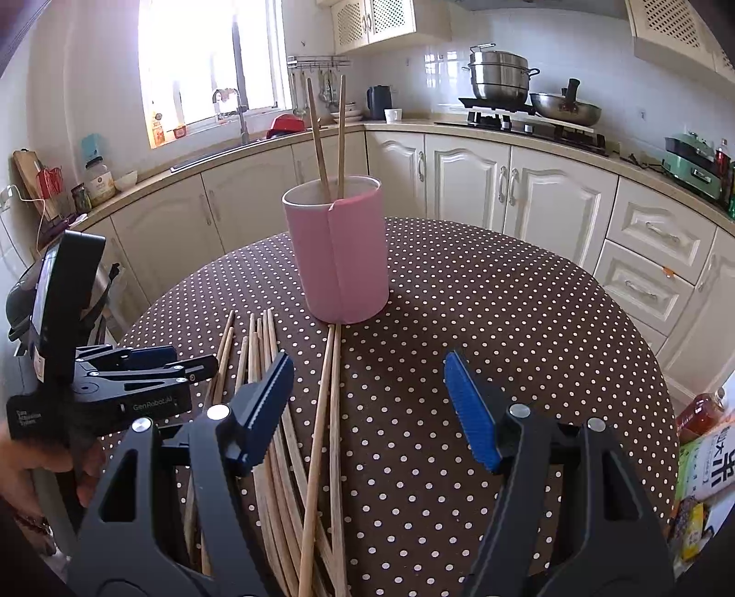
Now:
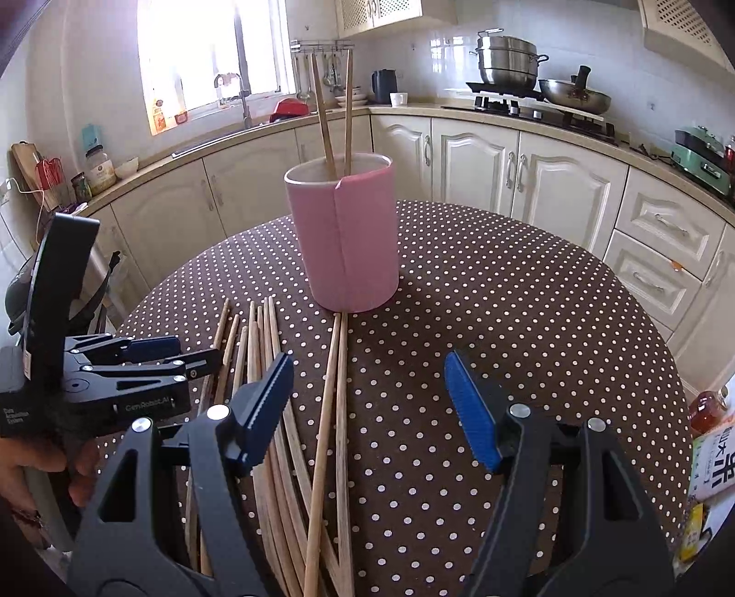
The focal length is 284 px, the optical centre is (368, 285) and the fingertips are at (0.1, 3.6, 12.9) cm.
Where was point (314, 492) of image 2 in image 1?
[309, 486]
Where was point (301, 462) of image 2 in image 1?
[298, 459]
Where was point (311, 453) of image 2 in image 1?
[307, 451]
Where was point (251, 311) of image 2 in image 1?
[251, 322]
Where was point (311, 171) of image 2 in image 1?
[306, 192]
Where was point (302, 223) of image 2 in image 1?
[298, 242]
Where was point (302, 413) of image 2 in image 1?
[299, 415]
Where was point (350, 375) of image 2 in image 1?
[343, 380]
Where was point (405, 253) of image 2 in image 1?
[395, 268]
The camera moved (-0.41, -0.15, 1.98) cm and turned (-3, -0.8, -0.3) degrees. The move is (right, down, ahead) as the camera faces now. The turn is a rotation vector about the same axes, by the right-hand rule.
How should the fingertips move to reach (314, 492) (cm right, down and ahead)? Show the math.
In image 1: (309, 486)
Lens distortion: too large to triangulate
Estimated depth ≈ 12.5 cm
Right of the camera ≈ -3.0 cm
Down from the camera ≈ 11.5 cm
From the fingertips = (right, down, depth) - fingertips = (-3.0, 11.5, 12.5) - (0.1, 3.6, 12.9) = (-3.1, 7.9, -0.4) cm
Would closing now pinch that exact spot? no
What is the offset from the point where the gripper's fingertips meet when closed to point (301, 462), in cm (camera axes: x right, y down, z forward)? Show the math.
In image 1: (298, 459)
Lens distortion: large, but it has little effect on this depth
With the camera's turn undone = (298, 459) rotated by (3, 0.8, 0.3) degrees = (303, 438)
Disparity in y = 438 - 462 = -24 px
Pixels from centre = 438 - 285 = 153 px
Depth = (focal length · move down - pixels from centre · move ahead) / disparity = (284 · (-0.15) - 153 · 1.98) / (-24) = (-42.6 - 302.94) / (-24) = -345.54 / (-24) = 14.4 cm
Right of the camera ≈ -4.0 cm
Down from the camera ≈ 10.7 cm
From the fingertips = (right, down, depth) - fingertips = (-4.0, 10.7, 14.4) - (0.1, 3.6, 12.9) = (-4.1, 7.1, 1.5) cm
Would closing now pinch that exact spot? no
